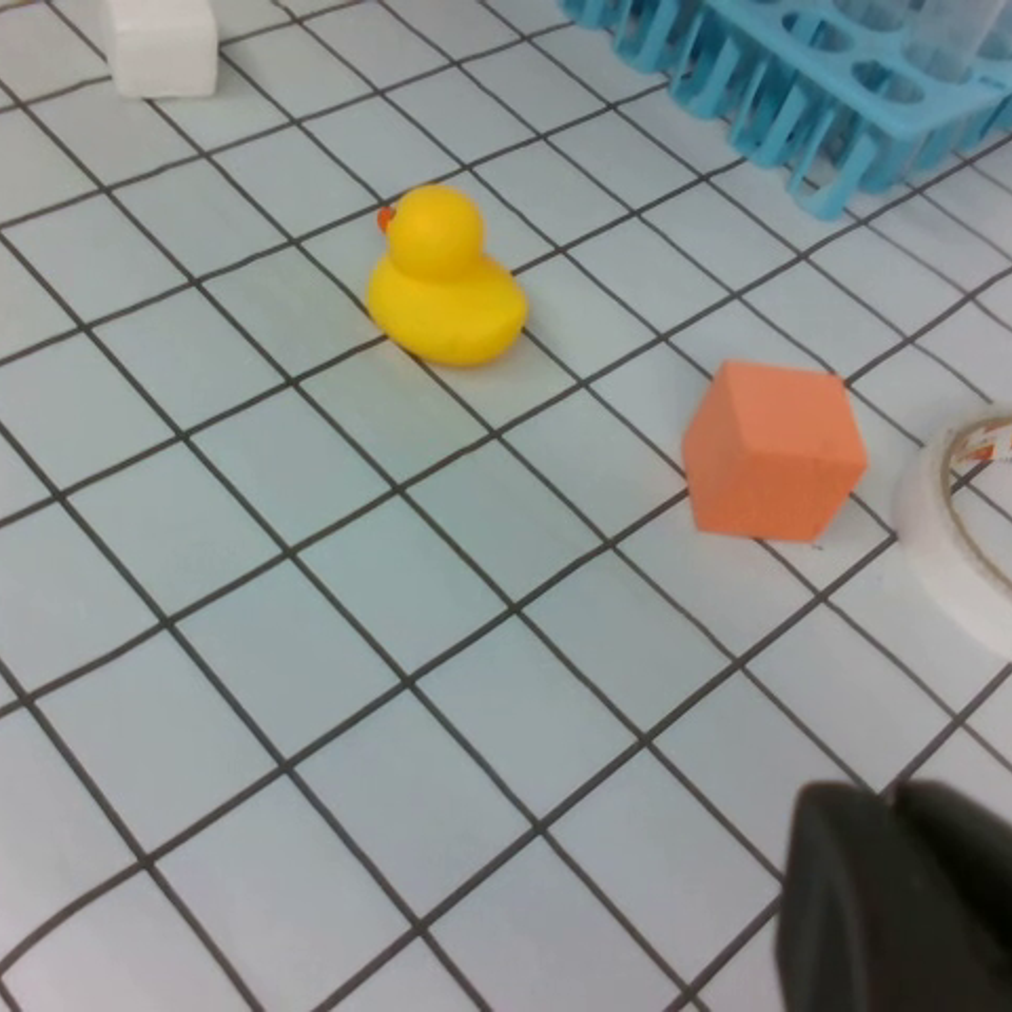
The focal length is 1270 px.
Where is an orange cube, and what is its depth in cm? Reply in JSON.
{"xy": [772, 448], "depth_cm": 35.5}
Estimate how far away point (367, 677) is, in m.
0.33
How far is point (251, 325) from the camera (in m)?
0.40
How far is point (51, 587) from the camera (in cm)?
32.6
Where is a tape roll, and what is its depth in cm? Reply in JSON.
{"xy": [994, 610], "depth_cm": 37.2}
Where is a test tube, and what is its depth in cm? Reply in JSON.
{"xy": [951, 41], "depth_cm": 45.7}
